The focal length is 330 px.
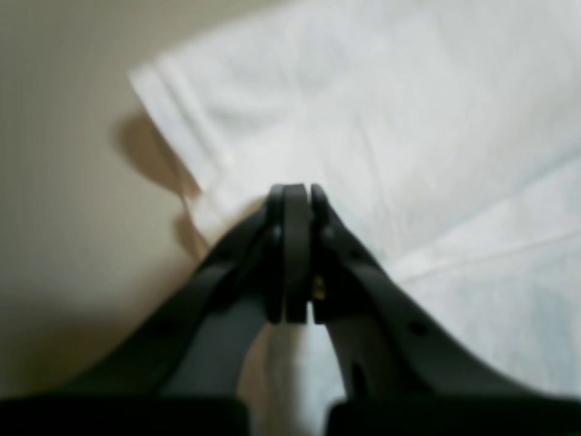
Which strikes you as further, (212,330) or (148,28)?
(148,28)

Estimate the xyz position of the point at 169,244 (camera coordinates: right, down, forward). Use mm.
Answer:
(-50, 11, 138)

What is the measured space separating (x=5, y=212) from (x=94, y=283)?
5.7 centimetres

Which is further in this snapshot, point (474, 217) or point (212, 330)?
point (474, 217)

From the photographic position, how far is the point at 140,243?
0.461ft

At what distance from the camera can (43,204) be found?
0.15m

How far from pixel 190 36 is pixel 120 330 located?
128mm

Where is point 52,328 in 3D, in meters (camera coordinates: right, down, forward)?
(-0.109, 0.051, 0.150)

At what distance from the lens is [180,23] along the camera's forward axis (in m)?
0.14

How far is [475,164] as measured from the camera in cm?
11.9

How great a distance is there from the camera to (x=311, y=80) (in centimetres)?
13.1

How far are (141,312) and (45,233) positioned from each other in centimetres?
5.8

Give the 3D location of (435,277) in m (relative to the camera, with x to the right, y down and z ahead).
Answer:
(0.054, 0.022, 0.122)

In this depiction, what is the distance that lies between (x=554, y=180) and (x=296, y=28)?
0.365ft

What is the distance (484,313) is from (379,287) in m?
0.07

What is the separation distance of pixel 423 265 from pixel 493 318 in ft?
0.10

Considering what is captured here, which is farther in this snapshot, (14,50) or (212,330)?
(14,50)

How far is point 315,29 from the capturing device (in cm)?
12.8

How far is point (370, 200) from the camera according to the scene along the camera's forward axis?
124 mm

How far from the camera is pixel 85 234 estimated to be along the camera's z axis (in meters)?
0.15

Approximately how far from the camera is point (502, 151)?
4.61 inches
